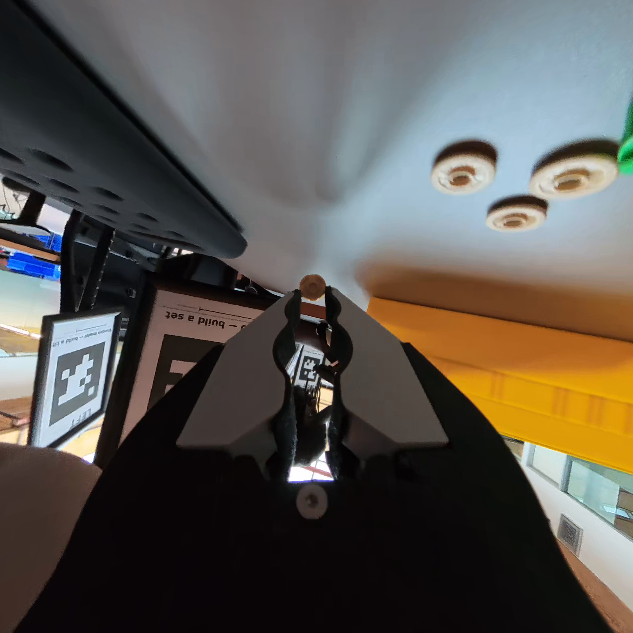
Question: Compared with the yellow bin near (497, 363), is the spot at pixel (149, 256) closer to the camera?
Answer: No.

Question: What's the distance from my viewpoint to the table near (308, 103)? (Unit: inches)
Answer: 2.8 in.

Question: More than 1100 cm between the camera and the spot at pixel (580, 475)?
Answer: No.

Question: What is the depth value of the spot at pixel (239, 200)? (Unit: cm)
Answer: 14.0 cm.

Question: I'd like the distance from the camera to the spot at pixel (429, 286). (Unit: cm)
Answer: 21.2 cm.

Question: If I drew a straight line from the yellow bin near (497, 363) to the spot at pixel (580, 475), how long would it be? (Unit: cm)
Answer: 653.9 cm.

